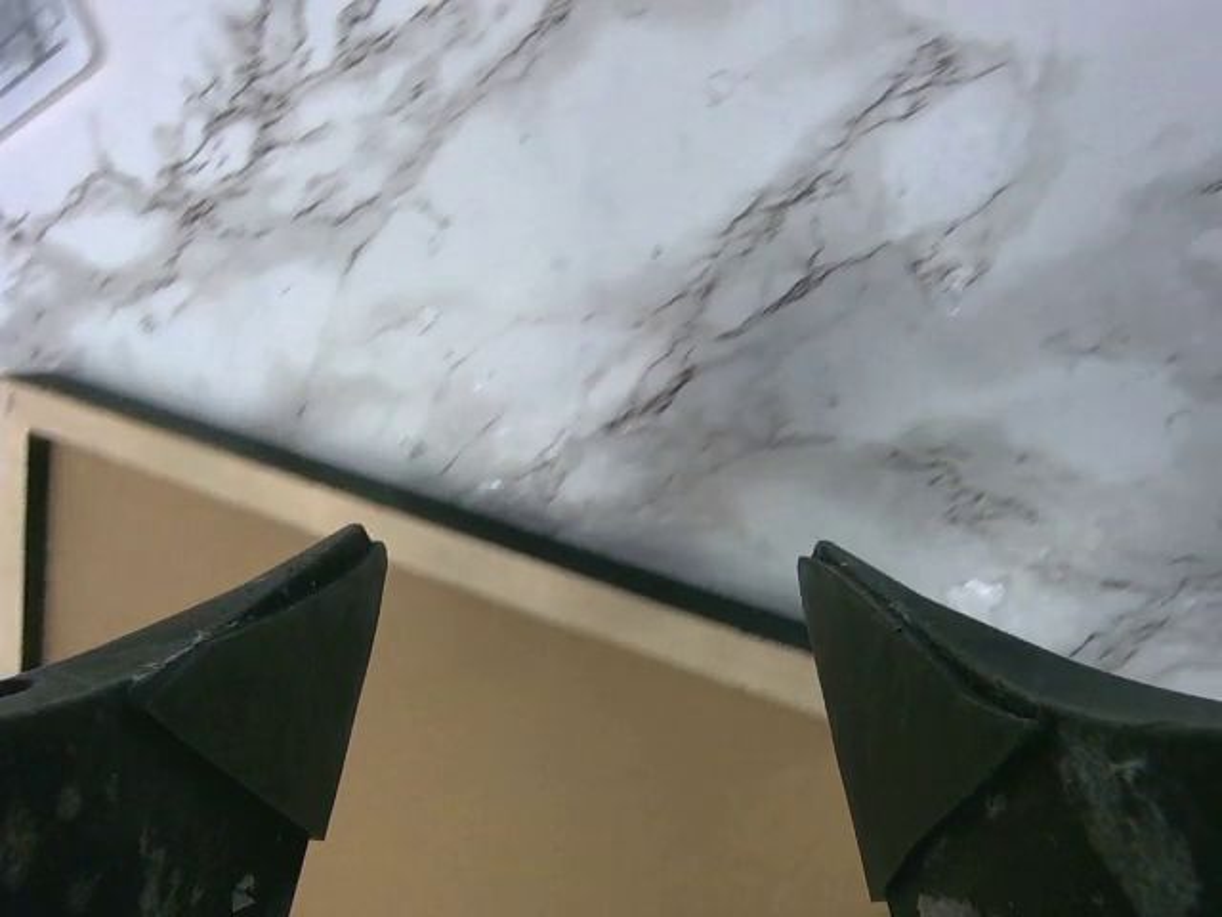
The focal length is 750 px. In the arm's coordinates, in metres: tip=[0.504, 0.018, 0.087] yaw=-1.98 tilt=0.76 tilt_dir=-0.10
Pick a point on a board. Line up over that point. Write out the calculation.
Board: at (478, 765)
Spot straight below the gripper: (664, 497)
Error right in the picture ≈ -0.061 m
Error up in the picture ≈ -0.090 m
Picture right, in the arm's axes = (cos(yaw), sin(yaw)) = (cos(-1.98), sin(-1.98)) = (-0.398, -0.917)
Picture up, in the arm's axes = (-sin(yaw), cos(yaw)) = (0.917, -0.398)
Move = error right × picture right + error up × picture up = -0.061 × (-0.398, -0.917) + (-0.090) × (0.917, -0.398) = (-0.058, 0.092) m
New position = tip + move = (0.504, 0.018) + (-0.058, 0.092) = (0.446, 0.110) m
Length of the move = √((-0.058)² + 0.092²) = 0.109 m
Lined up before moving (within 0.02 m)? 0.109 ≥ 0.02, so no
